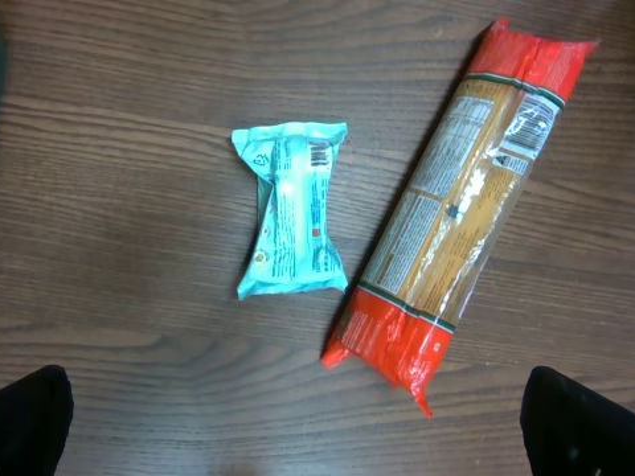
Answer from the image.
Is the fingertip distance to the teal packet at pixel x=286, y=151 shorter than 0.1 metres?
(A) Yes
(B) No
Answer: B
